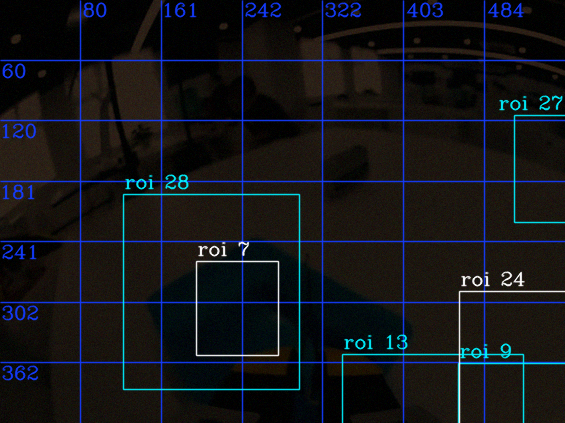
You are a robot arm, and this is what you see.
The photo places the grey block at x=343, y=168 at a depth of 400 mm.
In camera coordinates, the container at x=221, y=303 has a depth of 224 mm.
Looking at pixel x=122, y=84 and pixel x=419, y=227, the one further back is pixel x=122, y=84.
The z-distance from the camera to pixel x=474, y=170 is 456 mm.
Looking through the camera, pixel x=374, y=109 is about 2690 mm away.
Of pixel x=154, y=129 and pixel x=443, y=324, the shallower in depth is pixel x=443, y=324.
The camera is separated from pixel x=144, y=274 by 302 mm.
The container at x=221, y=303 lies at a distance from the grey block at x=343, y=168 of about 287 mm.
